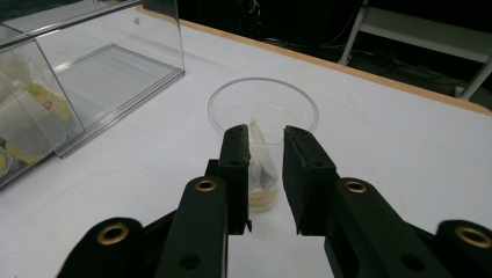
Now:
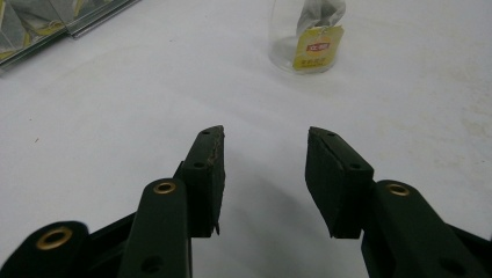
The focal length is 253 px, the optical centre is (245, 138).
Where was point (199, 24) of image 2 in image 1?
[171, 150]
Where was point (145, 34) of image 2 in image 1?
[124, 157]
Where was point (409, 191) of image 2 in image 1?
on the gripper
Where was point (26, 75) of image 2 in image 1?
[12, 200]
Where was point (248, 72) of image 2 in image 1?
hidden
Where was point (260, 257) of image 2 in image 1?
out of view
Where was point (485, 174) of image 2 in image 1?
out of view
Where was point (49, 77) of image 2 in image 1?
[33, 203]
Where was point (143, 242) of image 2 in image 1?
on the gripper
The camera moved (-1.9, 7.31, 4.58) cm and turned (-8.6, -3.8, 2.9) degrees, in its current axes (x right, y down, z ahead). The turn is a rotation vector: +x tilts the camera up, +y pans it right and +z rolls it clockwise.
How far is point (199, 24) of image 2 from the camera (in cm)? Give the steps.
Same point in image 1: (171, 150)
Lens distortion: small
Without the rotation = (171, 150) rotated by (8.6, 3.8, -2.9) degrees = (188, 115)
Parallax in y = 115 - 24 = 91 px
Pixels from centre = 115 - 138 = -23 px
Depth = (focal length * move down - pixels from centre * move ahead) / parallax = (253 * 7.31 - (-23) * 4.58) / 91 = (1849.43 - (-105.34)) / 91 = 1954.77 / 91 = 21.5 cm
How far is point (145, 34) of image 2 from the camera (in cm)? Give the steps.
Same point in image 1: (124, 157)
Lens distortion: small
Without the rotation = (124, 157) rotated by (8.6, 3.8, -2.9) degrees = (144, 124)
Parallax in y = 124 - 34 = 90 px
Pixels from centre = 124 - 138 = -14 px
Depth = (focal length * move down - pixels from centre * move ahead) / parallax = (253 * 7.31 - (-14) * 4.58) / 90 = (1849.43 - (-64.12)) / 90 = 1913.55 / 90 = 21.3 cm
